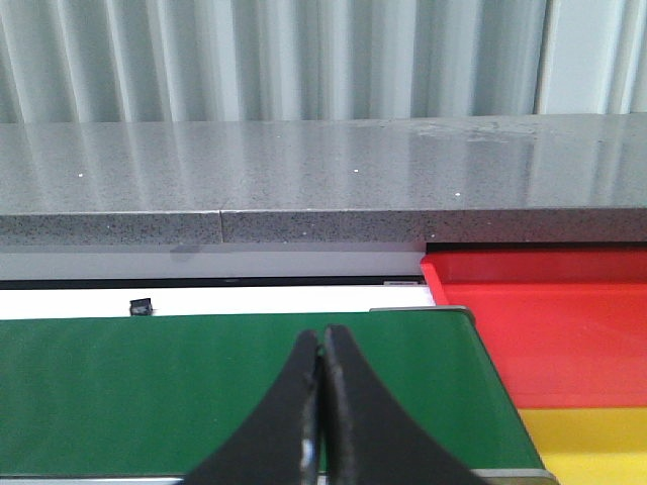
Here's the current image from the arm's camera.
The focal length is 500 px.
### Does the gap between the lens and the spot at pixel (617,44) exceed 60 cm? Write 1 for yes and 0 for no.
1

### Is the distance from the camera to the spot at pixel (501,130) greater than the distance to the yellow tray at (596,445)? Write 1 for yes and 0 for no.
1

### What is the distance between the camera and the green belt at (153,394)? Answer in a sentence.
Relative to the camera, the green belt at (153,394) sits at a depth of 30.0 cm.

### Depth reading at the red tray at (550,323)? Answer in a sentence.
Relative to the camera, the red tray at (550,323) sits at a depth of 47.5 cm.

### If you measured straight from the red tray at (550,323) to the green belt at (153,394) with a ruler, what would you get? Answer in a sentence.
Measured point to point, the red tray at (550,323) and the green belt at (153,394) are 36.3 cm apart.

